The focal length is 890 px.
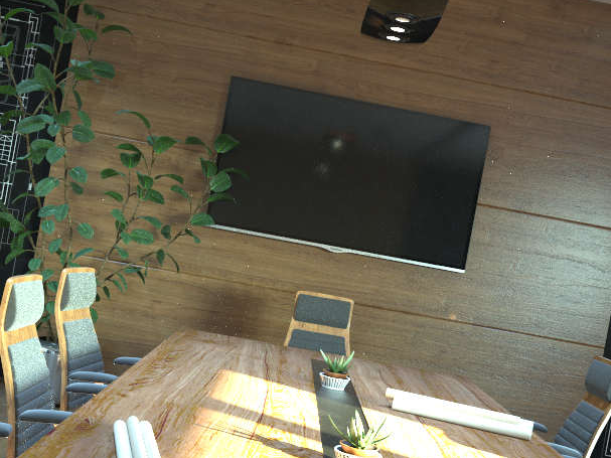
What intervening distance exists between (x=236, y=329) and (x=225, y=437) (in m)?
4.07

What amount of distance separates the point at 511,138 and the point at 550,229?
2.53 feet

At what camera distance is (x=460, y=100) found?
6926mm

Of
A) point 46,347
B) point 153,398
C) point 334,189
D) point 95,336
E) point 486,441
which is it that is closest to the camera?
point 153,398

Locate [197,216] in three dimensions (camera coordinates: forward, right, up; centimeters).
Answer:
(665, -79, 9)

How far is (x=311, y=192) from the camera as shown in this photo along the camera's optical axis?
6.83m

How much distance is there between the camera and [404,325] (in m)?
6.90

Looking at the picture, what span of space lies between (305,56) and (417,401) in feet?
12.2

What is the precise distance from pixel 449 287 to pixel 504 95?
1.56 metres

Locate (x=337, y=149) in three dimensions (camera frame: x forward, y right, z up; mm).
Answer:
(6840, 249, 607)

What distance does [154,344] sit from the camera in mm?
6879

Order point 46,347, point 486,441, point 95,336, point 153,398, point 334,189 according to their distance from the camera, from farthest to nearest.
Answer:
1. point 334,189
2. point 46,347
3. point 95,336
4. point 486,441
5. point 153,398

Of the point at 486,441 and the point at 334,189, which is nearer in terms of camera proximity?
the point at 486,441

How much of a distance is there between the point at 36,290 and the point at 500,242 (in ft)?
13.7

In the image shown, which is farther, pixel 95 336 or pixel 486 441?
pixel 95 336

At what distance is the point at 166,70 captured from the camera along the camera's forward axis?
6899 mm

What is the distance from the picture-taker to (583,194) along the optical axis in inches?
273

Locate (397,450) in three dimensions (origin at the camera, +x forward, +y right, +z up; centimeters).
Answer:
(306, 32, -77)

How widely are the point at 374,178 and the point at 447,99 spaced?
0.85 metres

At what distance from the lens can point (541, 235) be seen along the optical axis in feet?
22.7

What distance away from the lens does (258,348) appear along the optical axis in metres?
5.10

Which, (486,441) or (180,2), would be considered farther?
(180,2)

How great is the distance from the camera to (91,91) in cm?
689
